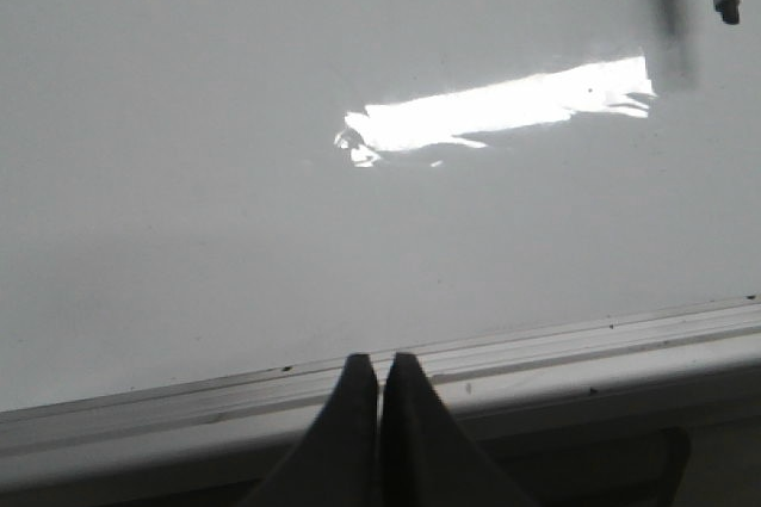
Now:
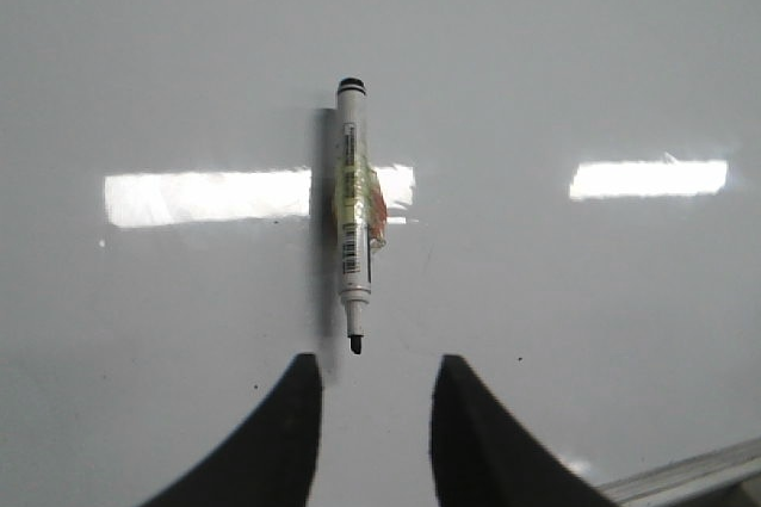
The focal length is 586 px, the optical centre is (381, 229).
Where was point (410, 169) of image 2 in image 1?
out of view
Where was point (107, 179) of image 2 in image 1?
out of view
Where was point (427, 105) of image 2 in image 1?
out of view
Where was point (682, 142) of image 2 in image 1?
out of view
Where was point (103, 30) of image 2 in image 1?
out of view
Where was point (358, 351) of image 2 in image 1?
[735, 21]
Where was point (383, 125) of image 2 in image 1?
out of view
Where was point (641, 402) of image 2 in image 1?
out of view
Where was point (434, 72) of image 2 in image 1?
out of view
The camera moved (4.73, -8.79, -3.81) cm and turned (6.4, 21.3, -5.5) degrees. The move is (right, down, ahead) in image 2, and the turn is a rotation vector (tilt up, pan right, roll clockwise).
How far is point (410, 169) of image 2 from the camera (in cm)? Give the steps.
Match in image 1: out of view, so can't triangulate
Depth ~ 30.7 cm
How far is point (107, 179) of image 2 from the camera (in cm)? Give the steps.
Match in image 1: out of view, so can't triangulate
Depth ~ 23.9 cm
